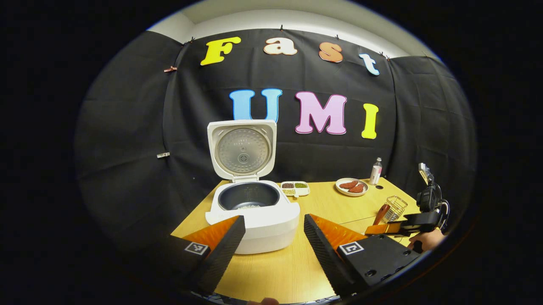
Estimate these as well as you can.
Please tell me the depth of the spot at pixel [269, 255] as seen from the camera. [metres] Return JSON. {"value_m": 0.285}
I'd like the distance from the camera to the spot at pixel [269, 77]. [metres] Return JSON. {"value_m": 0.717}
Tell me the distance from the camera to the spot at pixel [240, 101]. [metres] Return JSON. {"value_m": 0.747}
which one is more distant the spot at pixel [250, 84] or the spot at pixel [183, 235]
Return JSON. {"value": "spot at pixel [250, 84]"}
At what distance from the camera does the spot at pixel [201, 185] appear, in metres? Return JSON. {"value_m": 0.871}
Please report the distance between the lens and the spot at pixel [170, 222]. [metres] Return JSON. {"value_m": 0.694}
